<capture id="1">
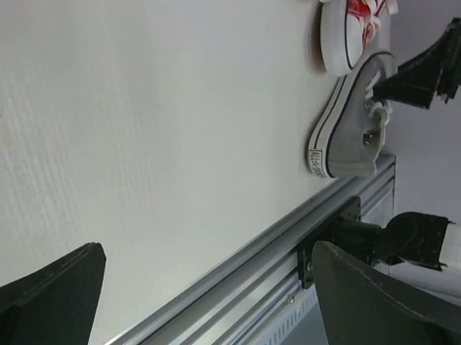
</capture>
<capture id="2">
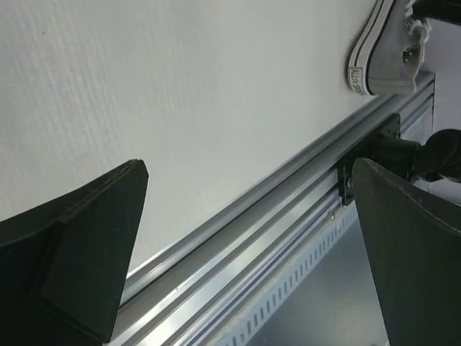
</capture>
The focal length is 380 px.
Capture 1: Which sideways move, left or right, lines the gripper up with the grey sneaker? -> right
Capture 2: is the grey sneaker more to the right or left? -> right
